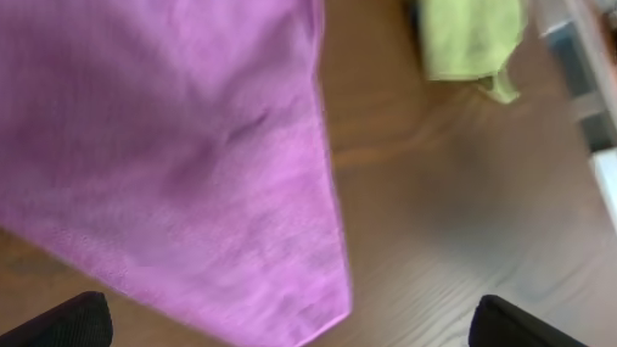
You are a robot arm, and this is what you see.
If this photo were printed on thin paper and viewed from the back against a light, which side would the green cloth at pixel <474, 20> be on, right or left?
Left.
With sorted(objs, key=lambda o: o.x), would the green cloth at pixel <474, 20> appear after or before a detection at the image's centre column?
After.
